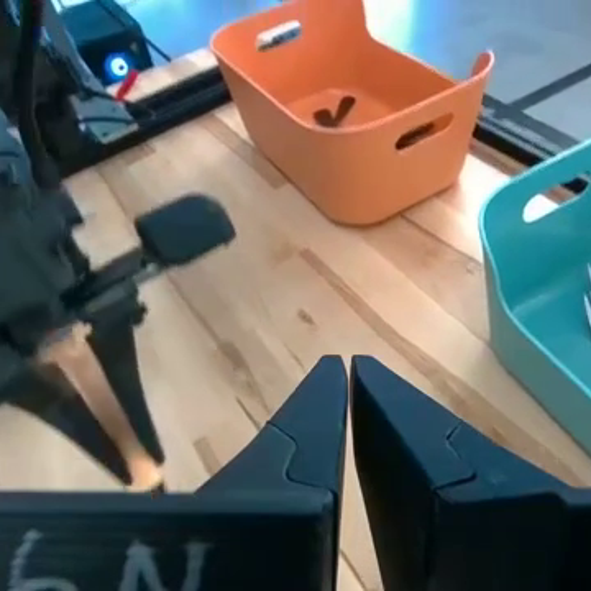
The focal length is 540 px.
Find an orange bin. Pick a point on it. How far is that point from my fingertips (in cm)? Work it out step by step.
Where the fingertips would meet: at (357, 382), depth: about 10.9 cm
Orange bin: at (302, 58), depth: about 63.2 cm
Forward = object depth - fingertip depth = 63.2 - 10.9 = 52.3 cm
Right of the fingertips: about -1.4 cm
Down from the fingertips: about -29.3 cm
Straight-line distance = sqrt(forward^2 + right^2 + down^2) = sqrt(52.3^2 + (-1.4)^2 + (-29.3)^2) = 60.0 cm
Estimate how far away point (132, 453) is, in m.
0.25
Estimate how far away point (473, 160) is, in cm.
55.0
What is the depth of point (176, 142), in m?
0.66
